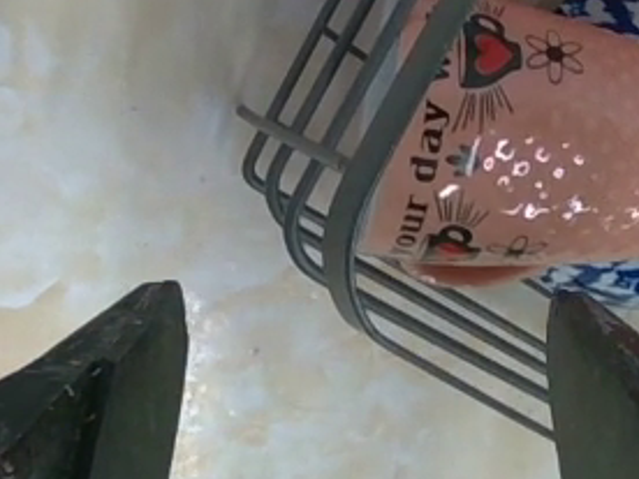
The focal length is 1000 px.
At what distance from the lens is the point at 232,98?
291 millimetres

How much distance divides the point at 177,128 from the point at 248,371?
0.080 meters

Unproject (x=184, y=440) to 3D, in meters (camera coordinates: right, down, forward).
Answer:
(-0.041, 0.060, 0.307)

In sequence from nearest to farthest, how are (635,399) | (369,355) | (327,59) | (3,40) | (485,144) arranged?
1. (635,399)
2. (485,144)
3. (3,40)
4. (327,59)
5. (369,355)

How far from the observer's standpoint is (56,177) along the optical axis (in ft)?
0.893

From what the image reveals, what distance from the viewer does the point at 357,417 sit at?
335 millimetres

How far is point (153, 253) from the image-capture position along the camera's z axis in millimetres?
290

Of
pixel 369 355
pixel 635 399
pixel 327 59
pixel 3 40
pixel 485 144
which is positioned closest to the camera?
pixel 635 399

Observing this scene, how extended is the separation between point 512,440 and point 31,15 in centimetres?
22.6

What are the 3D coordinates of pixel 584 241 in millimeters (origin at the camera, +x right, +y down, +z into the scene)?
(63, 0, 235)

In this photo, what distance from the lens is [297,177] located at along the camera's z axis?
304 millimetres

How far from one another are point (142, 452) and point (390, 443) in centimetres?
23.0

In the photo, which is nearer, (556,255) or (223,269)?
(556,255)

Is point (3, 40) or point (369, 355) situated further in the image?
point (369, 355)

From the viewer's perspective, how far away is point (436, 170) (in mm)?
220

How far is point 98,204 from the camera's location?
0.916 feet

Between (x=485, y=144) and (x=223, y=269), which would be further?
(x=223, y=269)

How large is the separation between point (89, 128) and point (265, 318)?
0.080m

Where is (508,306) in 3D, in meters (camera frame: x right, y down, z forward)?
(0.067, 0.024, 0.356)

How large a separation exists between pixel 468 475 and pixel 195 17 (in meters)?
0.192

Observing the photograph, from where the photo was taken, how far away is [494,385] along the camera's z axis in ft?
1.181

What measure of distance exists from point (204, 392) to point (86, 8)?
0.119 m

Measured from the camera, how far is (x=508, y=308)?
356 millimetres
